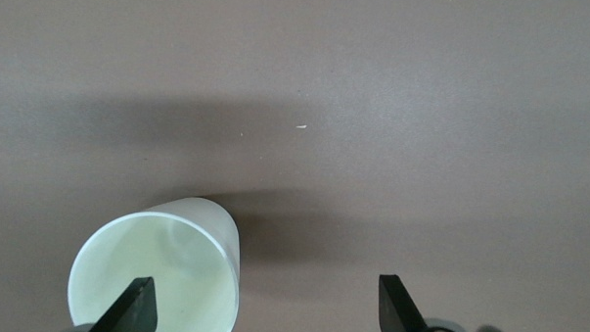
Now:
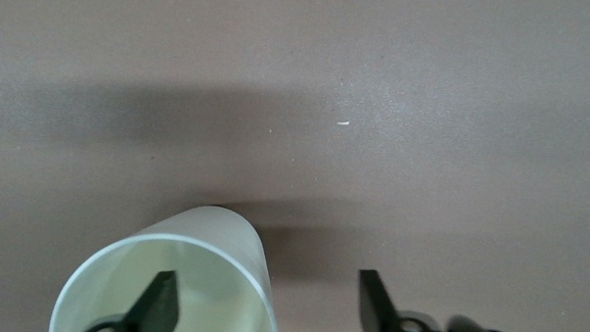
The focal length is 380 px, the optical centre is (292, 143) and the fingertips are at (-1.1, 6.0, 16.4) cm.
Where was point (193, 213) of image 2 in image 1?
[179, 203]
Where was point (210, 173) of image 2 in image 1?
[193, 171]
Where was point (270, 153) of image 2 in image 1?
[242, 152]
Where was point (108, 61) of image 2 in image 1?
[107, 80]
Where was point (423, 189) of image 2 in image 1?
[370, 179]
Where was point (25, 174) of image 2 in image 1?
[41, 175]
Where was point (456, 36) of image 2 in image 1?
[392, 53]
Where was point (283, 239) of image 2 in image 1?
[255, 224]
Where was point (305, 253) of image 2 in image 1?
[274, 235]
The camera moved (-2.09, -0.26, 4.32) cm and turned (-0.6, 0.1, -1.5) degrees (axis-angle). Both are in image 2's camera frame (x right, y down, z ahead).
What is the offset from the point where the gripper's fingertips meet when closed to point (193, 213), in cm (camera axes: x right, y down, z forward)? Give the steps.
Same point in image 1: (179, 203)
Lens distortion: small
With the camera's turn undone = (179, 203) rotated by (0.6, -0.1, 1.5) degrees = (177, 196)
Disparity in y = 196 - 213 = -17 px
Pixels from centre = 196 - 143 = 53 px
Depth = (focal length * move down - pixels from centre * move ahead) / disparity = (380 * (-0.26) - 53 * 4.32) / (-17) = (-98.8 - 228.96) / (-17) = -327.76 / (-17) = 19.3 cm
Right of the camera = (x - centre x) * depth / focal length = (193 - 292) * 19.3 / 380 = -5.0 cm
Down from the camera = (y - centre y) * depth / focal length = (213 - 143) * 19.3 / 380 = 3.6 cm
Offset = (right, down, depth) - fingertips = (-5.0, 3.6, 19.3) - (-1.1, 6.0, 16.4) = (-3.9, -2.4, 2.9) cm
Between the fingers? no
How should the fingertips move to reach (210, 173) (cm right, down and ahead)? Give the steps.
Same point in image 1: (193, 171)
Lens distortion: small
With the camera's turn undone = (193, 171) rotated by (0.6, -0.1, 1.5) degrees = (192, 164)
Disparity in x = 192 - 210 = -18 px
Pixels from centre = 192 - 292 = -100 px
Depth = (focal length * move right - pixels from centre * move ahead) / disparity = (380 * (-2.09) - (-100) * 4.32) / (-18) = (-794.2 - (-432)) / (-18) = -362.2 / (-18) = 20.1 cm
Right of the camera = (x - centre x) * depth / focal length = (210 - 292) * 20.1 / 380 = -4.3 cm
Down from the camera = (y - centre y) * depth / focal length = (173 - 143) * 20.1 / 380 = 1.6 cm
Offset = (right, down, depth) - fingertips = (-4.3, 1.6, 20.1) - (-1.1, 6.0, 16.4) = (-3.2, -4.4, 3.7) cm
Between the fingers? no
